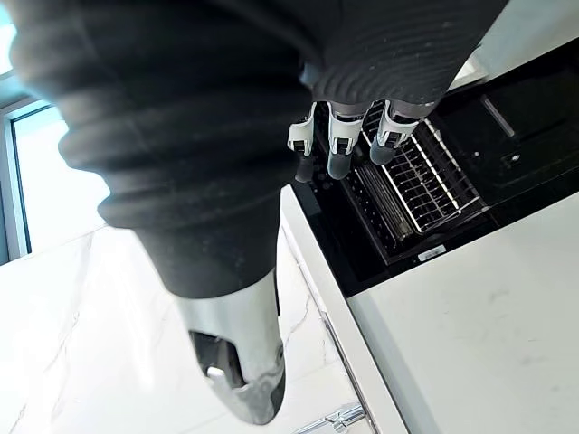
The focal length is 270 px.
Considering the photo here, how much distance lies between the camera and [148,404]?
626mm

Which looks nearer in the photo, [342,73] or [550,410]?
[342,73]

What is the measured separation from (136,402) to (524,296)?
2.791ft

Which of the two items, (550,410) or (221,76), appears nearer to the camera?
(221,76)

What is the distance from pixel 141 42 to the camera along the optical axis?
0.037 meters

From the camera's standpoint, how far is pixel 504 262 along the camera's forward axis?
542 millimetres

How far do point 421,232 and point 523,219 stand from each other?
0.676 ft

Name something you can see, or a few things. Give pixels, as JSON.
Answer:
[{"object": "wire rack", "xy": [406, 190]}]

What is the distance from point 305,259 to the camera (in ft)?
1.762

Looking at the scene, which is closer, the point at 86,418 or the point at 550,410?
the point at 550,410

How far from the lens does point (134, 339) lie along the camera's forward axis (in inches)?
26.66

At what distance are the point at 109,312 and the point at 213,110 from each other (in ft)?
2.720

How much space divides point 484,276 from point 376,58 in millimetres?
610

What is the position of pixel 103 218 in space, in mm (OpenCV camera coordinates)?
(-33, -2, 51)

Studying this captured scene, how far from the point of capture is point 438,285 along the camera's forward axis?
1.772 ft

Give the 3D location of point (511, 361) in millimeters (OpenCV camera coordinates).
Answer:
(410, 240, 489)

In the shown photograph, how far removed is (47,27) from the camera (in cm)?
3.6

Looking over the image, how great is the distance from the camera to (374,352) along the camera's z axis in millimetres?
504
